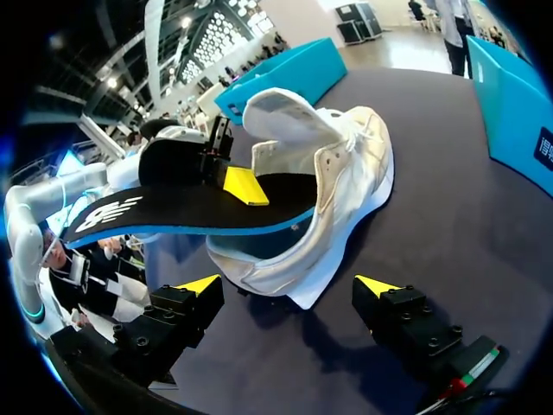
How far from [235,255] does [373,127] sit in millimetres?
212

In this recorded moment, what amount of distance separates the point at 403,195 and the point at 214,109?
8.360 ft

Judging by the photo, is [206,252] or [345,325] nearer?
[345,325]

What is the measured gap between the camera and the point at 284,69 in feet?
1.03

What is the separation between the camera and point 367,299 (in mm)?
88

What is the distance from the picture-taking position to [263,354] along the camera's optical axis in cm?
17.4

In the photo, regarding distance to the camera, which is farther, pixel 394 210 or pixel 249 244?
pixel 394 210

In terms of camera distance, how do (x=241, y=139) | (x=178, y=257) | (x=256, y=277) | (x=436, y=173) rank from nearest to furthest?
1. (x=256, y=277)
2. (x=436, y=173)
3. (x=178, y=257)
4. (x=241, y=139)

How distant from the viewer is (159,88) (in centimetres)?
422.5

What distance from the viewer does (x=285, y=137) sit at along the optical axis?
0.16 metres

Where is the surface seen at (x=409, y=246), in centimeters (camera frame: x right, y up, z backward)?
(12.8, -3.6, -15.9)

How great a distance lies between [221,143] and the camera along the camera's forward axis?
0.18m

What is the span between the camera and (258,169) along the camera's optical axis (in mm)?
179

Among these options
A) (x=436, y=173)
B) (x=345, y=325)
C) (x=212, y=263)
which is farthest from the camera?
(x=212, y=263)

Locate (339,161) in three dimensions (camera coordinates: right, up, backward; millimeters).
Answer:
(42, 43, -143)

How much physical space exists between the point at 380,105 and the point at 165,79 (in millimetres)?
7696

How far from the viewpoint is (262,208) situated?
13.1cm

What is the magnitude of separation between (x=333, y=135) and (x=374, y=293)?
12.3 centimetres

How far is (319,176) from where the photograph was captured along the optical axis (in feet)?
0.43

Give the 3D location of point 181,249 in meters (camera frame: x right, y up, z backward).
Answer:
(-0.264, -0.091, -0.388)

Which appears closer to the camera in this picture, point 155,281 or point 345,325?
point 345,325

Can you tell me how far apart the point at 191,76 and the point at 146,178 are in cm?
754.5

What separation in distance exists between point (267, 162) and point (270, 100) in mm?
68
